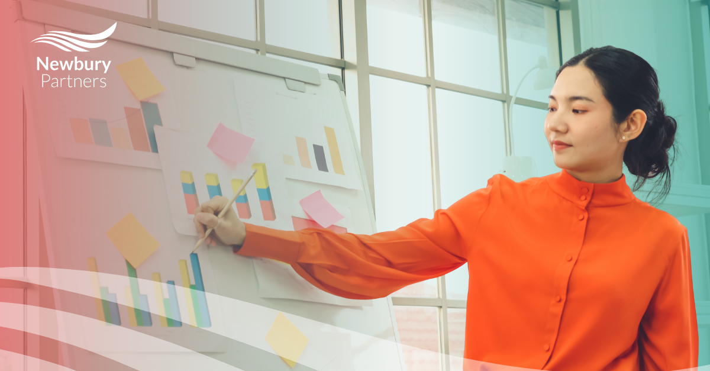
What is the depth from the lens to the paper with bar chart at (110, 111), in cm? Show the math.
Edge pixels: (46, 117), (177, 117)
Actual size across the line of sight ≈ 24.1 cm
Size in pixels = 177 - 46 = 131 px
Focal length ≈ 1430 px
Depth = focal length · actual size / size in pixels = 1430 · 24.1 / 131 = 263.1 cm
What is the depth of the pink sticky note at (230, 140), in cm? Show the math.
Edge pixels: (211, 135), (248, 154)
Actual size across the line of sight ≈ 7.9 cm
Size in pixels = √((248 - 211)² + (154 - 135)²) = 42 px
Depth = focal length · actual size / size in pixels = 1430 · 7.9 / 42 = 269.0 cm
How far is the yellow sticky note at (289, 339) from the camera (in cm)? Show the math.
Edge pixels: (279, 312), (292, 367)
Actual size across the line of sight ≈ 10.6 cm
Size in pixels = √((292 - 279)² + (367 - 312)²) = 57 px
Depth = focal length · actual size / size in pixels = 1430 · 10.6 / 57 = 265.9 cm
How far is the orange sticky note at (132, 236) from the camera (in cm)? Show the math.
Edge pixels: (116, 223), (147, 257)
Actual size across the line of sight ≈ 8.4 cm
Size in pixels = √((147 - 116)² + (257 - 223)²) = 46 px
Depth = focal length · actual size / size in pixels = 1430 · 8.4 / 46 = 261.1 cm
